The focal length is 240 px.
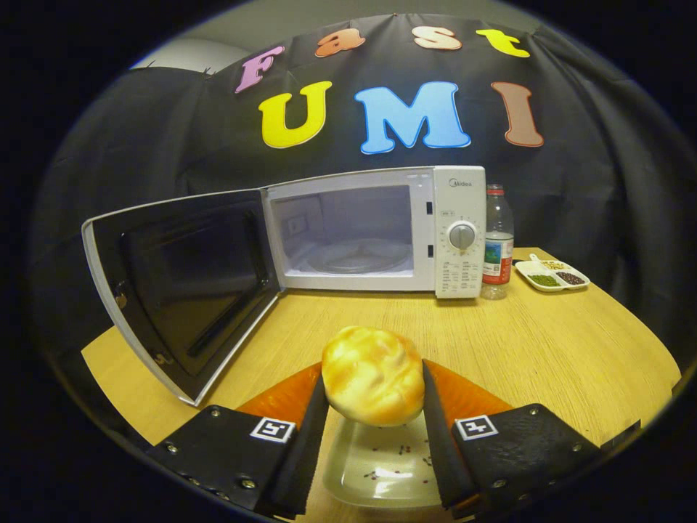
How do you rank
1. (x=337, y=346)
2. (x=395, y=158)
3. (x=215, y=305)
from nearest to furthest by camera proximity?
(x=337, y=346) < (x=215, y=305) < (x=395, y=158)

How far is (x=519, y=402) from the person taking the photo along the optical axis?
14.6 centimetres

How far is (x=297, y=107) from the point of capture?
683mm

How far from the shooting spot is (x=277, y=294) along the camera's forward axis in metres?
0.463

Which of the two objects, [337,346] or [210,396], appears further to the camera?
[210,396]

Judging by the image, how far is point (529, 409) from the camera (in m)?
0.053

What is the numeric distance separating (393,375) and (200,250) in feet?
0.865

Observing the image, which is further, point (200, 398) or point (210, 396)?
point (210, 396)

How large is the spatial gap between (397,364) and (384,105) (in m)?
0.803

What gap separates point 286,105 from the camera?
69.0 cm

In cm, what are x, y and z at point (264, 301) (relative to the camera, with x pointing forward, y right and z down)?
(40.6, -15.3, 8.1)

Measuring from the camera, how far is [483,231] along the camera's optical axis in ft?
1.038

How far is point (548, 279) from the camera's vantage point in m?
0.352

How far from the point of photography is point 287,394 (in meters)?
0.098

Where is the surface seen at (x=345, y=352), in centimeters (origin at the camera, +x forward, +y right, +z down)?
(12.1, -0.2, 5.7)

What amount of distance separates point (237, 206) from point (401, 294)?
0.332 meters

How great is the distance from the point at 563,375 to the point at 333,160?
0.830 meters

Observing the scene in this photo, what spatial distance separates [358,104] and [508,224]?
64.8 cm

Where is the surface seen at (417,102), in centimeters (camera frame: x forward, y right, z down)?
(56.0, 19.4, -57.5)

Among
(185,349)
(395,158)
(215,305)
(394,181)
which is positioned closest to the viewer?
(185,349)

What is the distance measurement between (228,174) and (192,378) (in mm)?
924

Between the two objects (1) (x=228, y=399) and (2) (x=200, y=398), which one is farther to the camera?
(1) (x=228, y=399)

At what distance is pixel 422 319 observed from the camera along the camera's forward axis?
34.2cm
